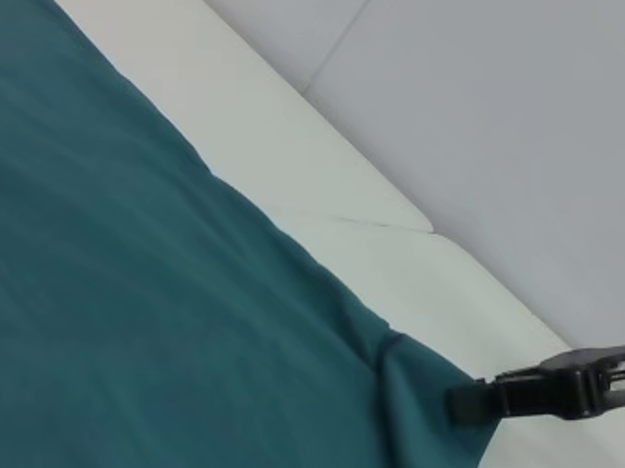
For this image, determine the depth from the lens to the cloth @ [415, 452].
544 millimetres
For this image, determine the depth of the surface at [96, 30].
804 millimetres
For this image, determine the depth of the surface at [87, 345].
440 millimetres
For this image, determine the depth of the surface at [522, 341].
833 millimetres
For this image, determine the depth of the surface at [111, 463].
385 millimetres
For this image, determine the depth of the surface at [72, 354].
428 millimetres
